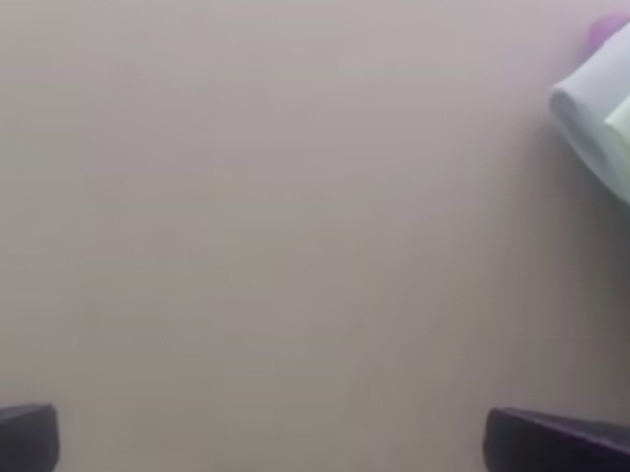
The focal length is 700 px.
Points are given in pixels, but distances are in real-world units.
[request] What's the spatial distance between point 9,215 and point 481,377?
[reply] about 22.3 centimeters
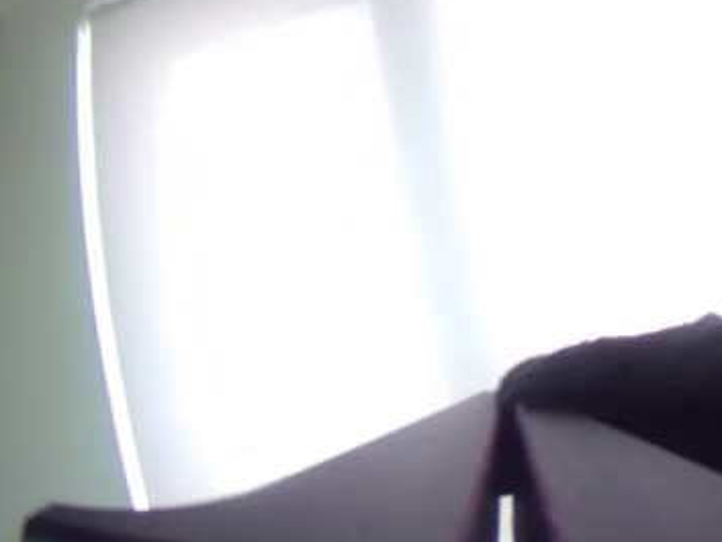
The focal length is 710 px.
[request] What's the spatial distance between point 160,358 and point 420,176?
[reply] about 48.5 centimeters
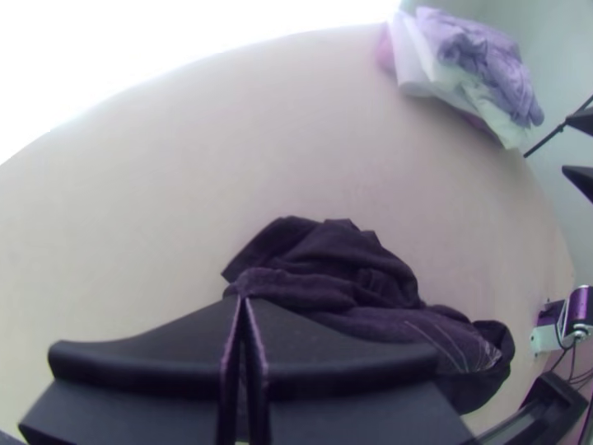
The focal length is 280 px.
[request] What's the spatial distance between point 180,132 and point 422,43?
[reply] about 39.0 centimeters
